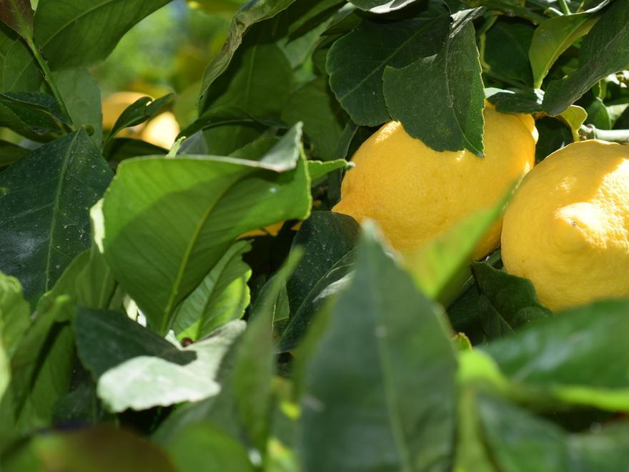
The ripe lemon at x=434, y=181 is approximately 2.4 in in width.
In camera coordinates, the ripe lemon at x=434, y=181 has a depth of 21.8 in.
